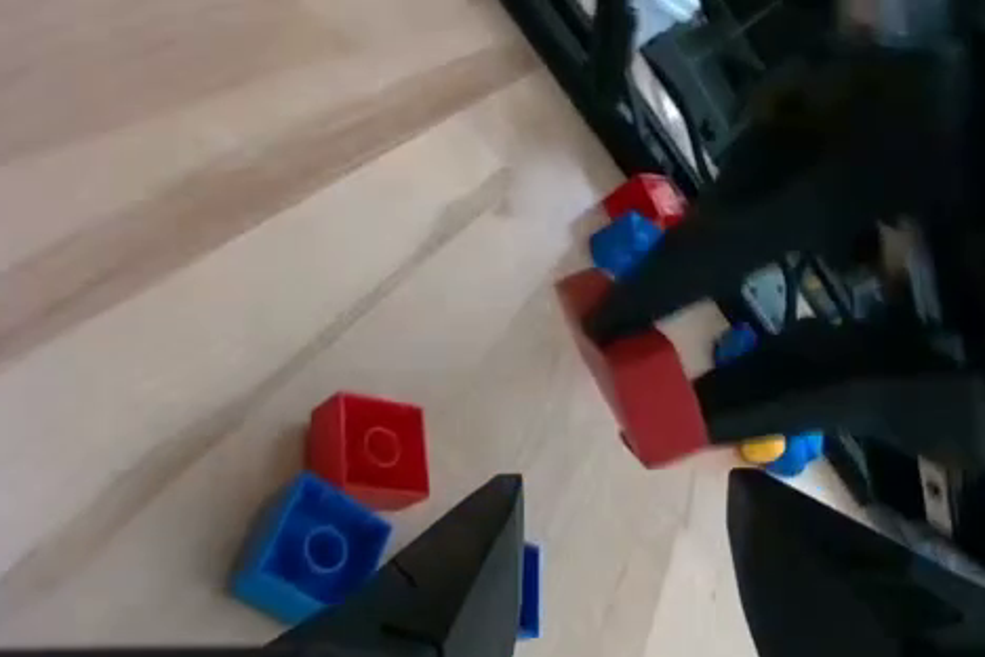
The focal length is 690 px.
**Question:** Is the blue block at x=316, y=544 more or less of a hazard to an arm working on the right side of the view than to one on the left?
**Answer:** Less.

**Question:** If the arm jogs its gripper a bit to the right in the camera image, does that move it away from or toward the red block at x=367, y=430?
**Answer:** Away from.

